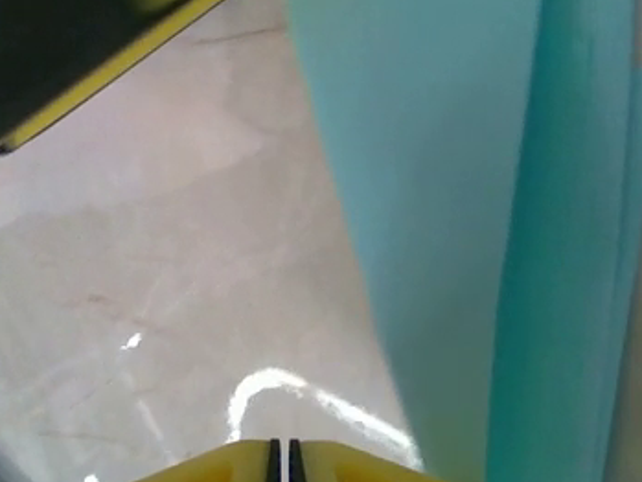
Which has the larger distance to the camera, the point at <148, 206> or the point at <580, 471>?
Answer:
The point at <148, 206>.
Which has the larger distance to the camera, the point at <311, 219> or the paper near <486, 91>?
Answer:
The point at <311, 219>.
What's the z-distance of the point at <458, 306> from the camera?
Answer:
Roughly 9.9 centimetres.
Give the depth of the point at <641, 405> relative to the camera.
Answer:
Roughly 8.7 centimetres.
From the camera, how far is the point at <578, 109>?
Answer:
Roughly 7.9 centimetres.
Determine whether the point at <585, 385> is positioned at a distance of less than 4 centimetres from the camera. Write 1 for yes and 0 for no.
Answer:
0
